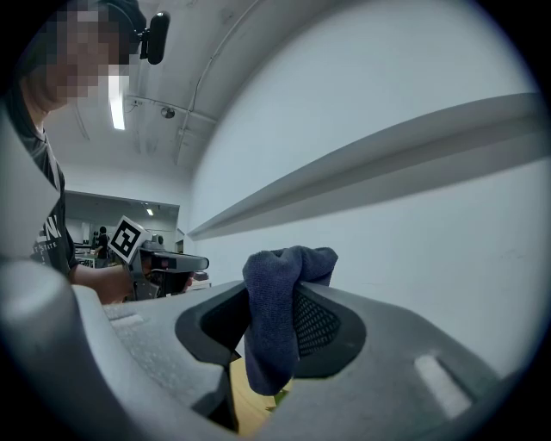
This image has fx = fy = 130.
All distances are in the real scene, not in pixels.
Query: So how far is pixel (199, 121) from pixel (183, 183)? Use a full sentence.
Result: The direct distance between pixel (199, 121) and pixel (183, 183) works out to 142 cm.
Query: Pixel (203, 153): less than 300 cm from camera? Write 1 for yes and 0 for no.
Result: 1
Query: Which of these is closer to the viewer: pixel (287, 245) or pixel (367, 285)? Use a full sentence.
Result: Weighing pixel (287, 245) against pixel (367, 285) for camera distance, the nearer is pixel (367, 285).
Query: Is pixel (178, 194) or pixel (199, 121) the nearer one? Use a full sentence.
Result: Between pixel (178, 194) and pixel (199, 121), the one that comes first in depth is pixel (199, 121).
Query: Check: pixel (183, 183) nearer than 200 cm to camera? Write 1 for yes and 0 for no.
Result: 0
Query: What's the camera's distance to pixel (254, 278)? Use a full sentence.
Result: From where the picture was taken, pixel (254, 278) is about 9 cm away.
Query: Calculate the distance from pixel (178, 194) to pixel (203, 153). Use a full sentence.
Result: Pixel (203, 153) lies at a distance from pixel (178, 194) of about 113 cm.
